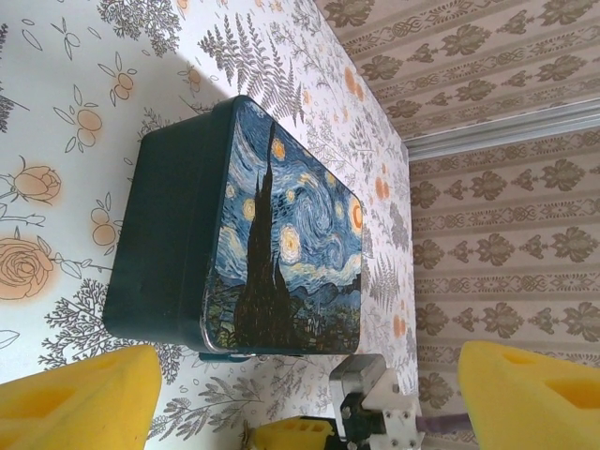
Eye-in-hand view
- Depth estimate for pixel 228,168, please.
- Approx. 17.2 cm.
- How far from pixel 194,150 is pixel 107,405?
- Approx. 13.9 cm.
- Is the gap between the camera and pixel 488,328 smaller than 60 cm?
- No.
